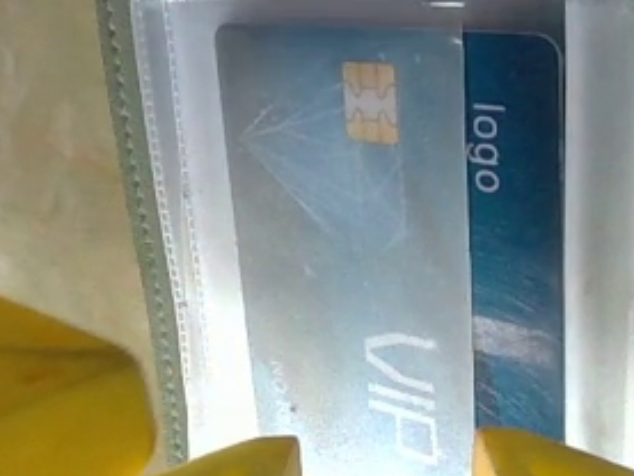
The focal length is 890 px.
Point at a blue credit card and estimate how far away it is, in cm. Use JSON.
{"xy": [513, 69], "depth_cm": 10.5}
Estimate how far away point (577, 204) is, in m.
0.104
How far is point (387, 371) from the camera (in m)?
0.128
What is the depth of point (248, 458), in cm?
8.4
